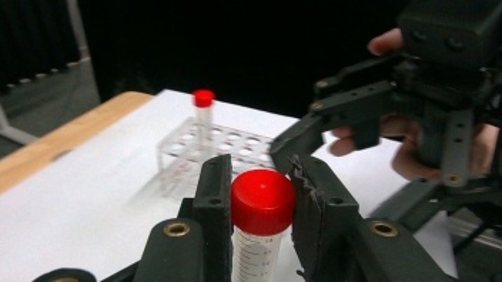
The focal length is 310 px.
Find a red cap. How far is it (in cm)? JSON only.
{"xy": [263, 202], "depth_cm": 8.4}
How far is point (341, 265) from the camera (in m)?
0.068
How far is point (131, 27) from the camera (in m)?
1.348
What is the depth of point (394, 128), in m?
0.226
